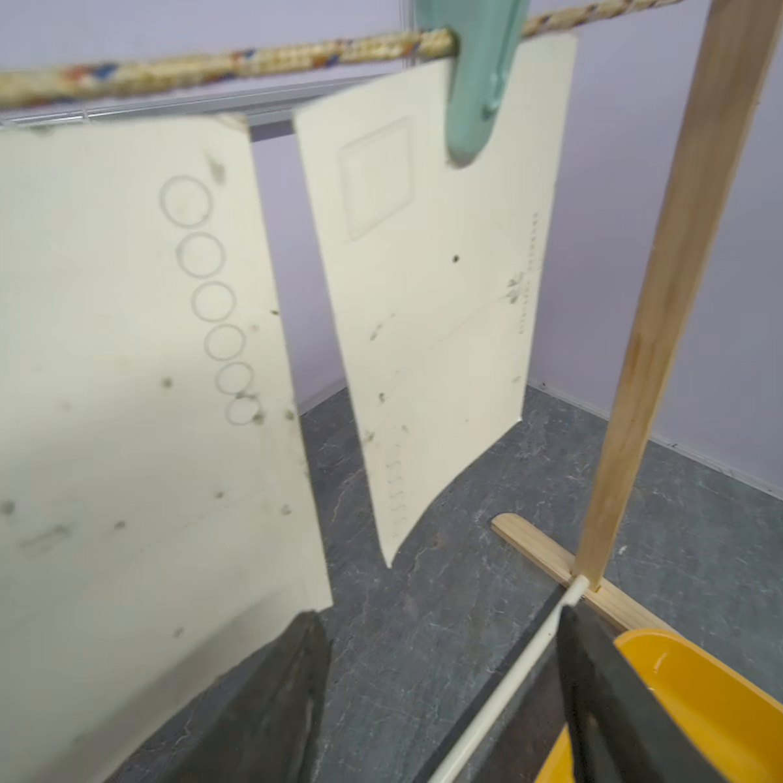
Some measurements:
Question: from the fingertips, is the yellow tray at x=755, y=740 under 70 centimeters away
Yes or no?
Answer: yes

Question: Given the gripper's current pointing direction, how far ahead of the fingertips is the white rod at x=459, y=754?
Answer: 12.0 centimeters

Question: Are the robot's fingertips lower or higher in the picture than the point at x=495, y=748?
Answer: higher

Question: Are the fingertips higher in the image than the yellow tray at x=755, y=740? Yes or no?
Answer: yes

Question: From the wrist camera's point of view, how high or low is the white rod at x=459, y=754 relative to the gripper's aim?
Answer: 30.2 centimeters down

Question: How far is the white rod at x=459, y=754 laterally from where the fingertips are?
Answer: 2.1 centimeters to the right

